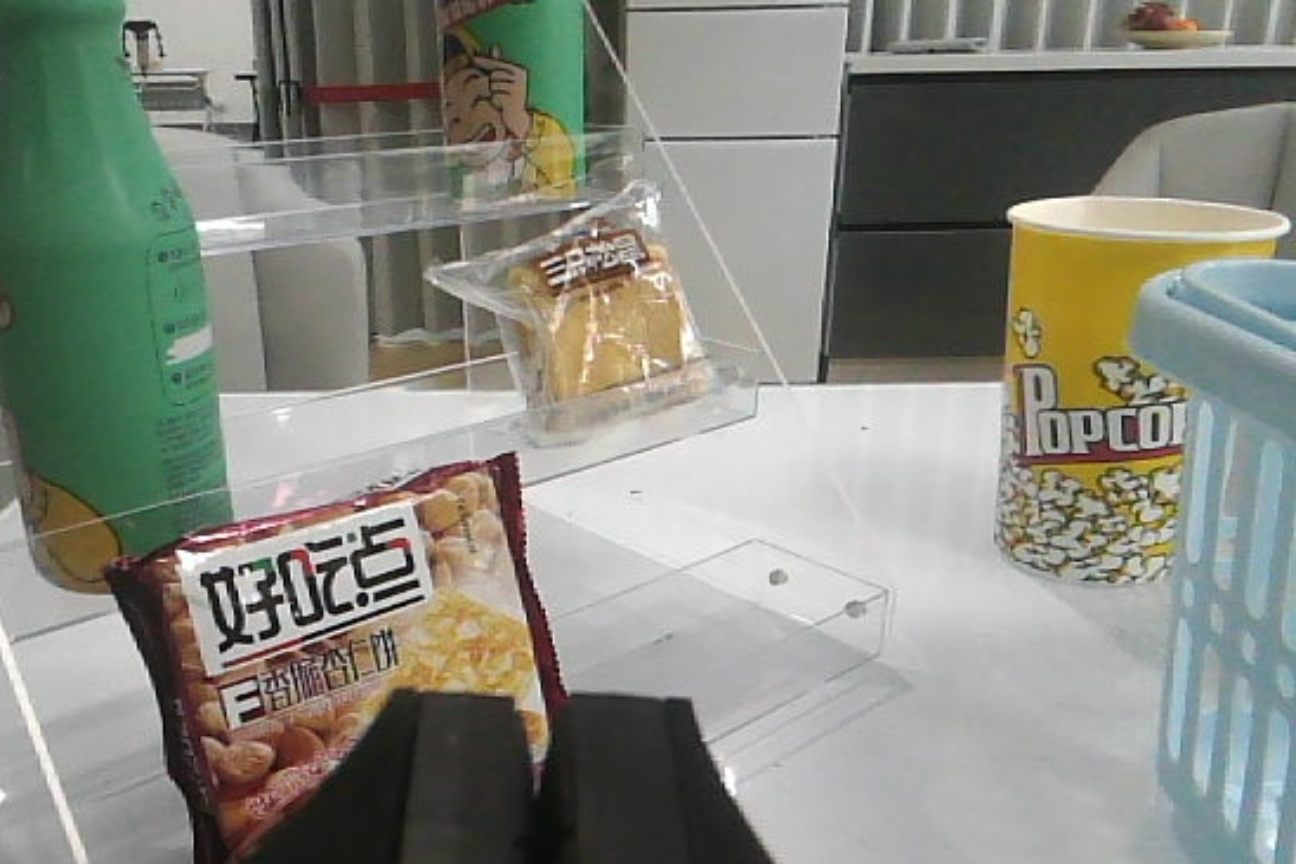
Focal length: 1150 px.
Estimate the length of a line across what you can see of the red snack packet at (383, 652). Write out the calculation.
Actual span ≈ 13.5 cm
Edges: (163, 717), (539, 606)
Span in pixels = √((539 − 163)² + (717 − 606)²) = 392 px
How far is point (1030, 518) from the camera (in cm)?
59.3
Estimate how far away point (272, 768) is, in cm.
34.8
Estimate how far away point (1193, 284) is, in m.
0.350
